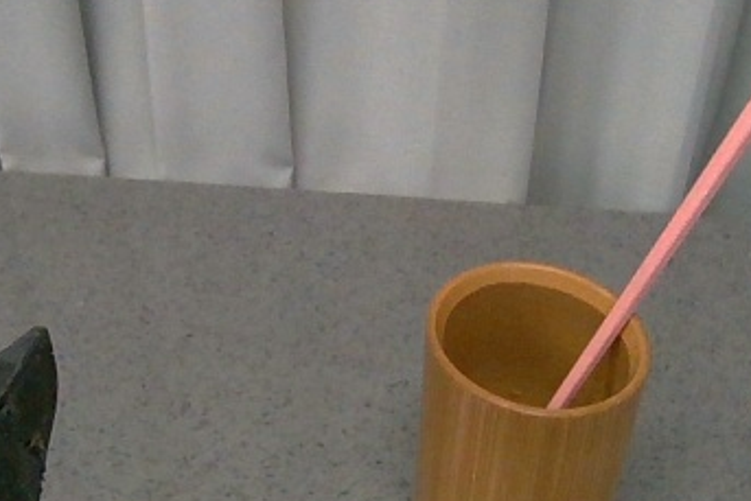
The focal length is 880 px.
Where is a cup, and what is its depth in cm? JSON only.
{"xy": [515, 473], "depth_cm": 31.1}
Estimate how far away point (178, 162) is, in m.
0.64
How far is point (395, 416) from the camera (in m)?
0.46
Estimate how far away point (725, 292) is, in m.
0.54
